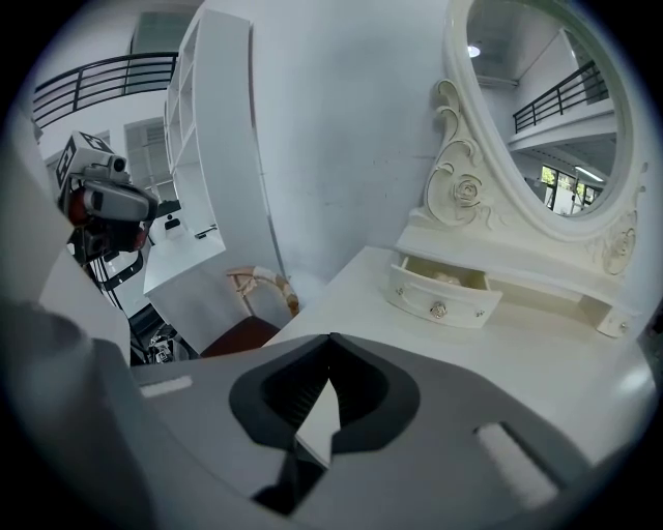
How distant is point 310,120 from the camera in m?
0.42

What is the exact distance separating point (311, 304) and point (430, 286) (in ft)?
0.69

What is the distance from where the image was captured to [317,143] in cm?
44.4

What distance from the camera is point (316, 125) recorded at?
415 millimetres

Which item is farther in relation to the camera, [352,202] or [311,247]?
[311,247]

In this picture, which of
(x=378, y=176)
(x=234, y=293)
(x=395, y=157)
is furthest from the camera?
(x=234, y=293)

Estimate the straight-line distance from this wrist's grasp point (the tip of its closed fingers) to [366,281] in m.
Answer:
0.25

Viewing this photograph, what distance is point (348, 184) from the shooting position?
455 millimetres

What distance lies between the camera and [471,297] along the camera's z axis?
0.558ft

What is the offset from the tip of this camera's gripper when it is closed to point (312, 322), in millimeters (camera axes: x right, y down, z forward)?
(-26, 50, 153)

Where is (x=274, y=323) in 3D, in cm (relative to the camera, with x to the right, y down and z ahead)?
(-33.5, 35.5, 85.1)

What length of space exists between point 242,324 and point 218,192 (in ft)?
2.09

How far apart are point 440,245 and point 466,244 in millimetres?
63

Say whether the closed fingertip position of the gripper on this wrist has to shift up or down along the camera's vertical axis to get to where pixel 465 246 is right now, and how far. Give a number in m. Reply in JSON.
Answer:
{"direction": "up", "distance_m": 0.084}

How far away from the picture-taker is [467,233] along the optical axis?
0.28m

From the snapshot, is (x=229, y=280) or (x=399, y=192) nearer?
(x=399, y=192)

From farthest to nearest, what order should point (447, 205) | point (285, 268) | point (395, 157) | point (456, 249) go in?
point (285, 268) → point (395, 157) → point (447, 205) → point (456, 249)

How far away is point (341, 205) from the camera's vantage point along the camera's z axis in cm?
50.2

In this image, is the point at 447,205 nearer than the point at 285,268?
Yes

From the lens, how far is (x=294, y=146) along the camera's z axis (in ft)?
1.63

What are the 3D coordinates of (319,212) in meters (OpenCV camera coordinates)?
(-0.044, -0.189, 0.570)

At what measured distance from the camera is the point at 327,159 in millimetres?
453

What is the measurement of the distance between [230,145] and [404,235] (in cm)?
74.5

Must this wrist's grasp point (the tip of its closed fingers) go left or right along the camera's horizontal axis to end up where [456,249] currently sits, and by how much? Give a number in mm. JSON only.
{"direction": "right", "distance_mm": 233}

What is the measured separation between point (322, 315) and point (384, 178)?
0.38m

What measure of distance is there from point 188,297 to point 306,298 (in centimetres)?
59.9

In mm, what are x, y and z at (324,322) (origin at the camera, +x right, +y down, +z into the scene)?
(-11, 102, 258)
